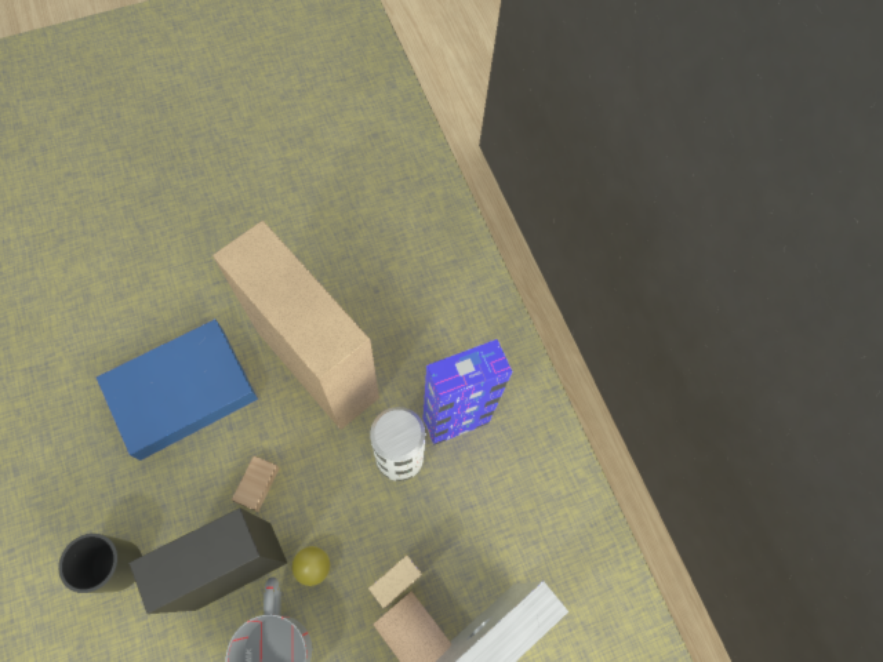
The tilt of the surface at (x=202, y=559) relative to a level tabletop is 0°.
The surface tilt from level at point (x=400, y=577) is 0°.
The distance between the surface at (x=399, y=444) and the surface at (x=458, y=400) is 75 millimetres.
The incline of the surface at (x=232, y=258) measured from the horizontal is 0°.
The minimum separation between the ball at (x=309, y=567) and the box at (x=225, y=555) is 8 millimetres.
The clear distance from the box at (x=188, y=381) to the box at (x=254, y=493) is 62 millimetres.
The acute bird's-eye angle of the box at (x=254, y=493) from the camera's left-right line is 68°.
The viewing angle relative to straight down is 21°.
